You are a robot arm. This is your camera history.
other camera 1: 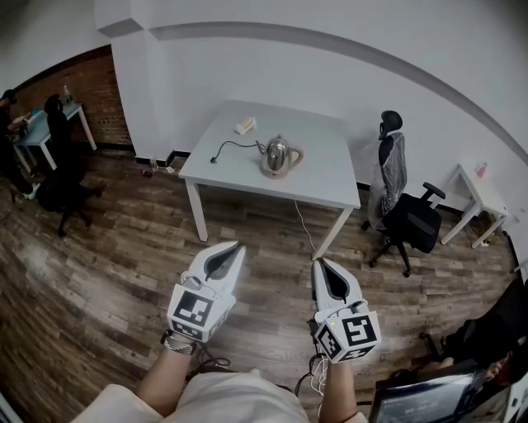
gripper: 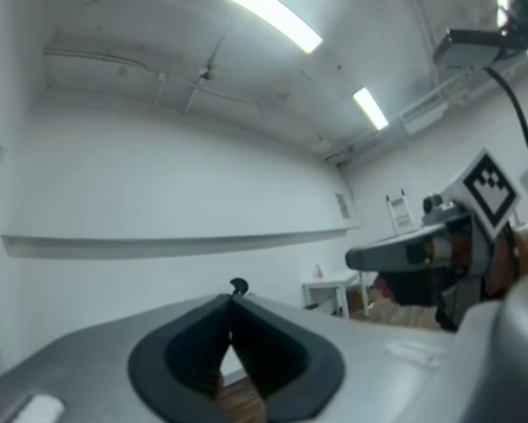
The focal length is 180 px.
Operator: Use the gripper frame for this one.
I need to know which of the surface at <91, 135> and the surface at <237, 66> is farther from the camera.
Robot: The farther one is the surface at <237, 66>.
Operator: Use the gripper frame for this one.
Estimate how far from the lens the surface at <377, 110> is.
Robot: 2.23 metres from the camera.
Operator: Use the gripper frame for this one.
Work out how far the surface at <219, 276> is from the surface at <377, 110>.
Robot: My estimate is 2.98 metres.
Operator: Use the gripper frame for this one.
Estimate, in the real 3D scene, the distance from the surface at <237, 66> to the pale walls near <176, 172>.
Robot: Around 1.42 metres, point to point.
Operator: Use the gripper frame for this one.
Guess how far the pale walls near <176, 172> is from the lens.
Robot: I'd estimate 1.54 metres.
